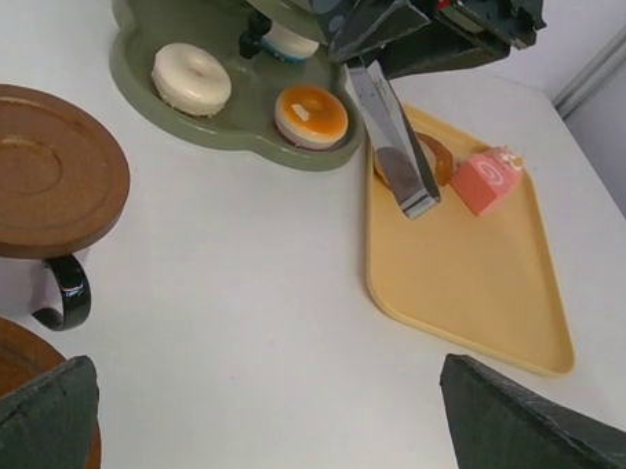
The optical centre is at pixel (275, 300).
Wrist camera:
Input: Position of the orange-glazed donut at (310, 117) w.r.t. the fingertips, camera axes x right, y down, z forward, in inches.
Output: (1.3, -7.3, 15.4)
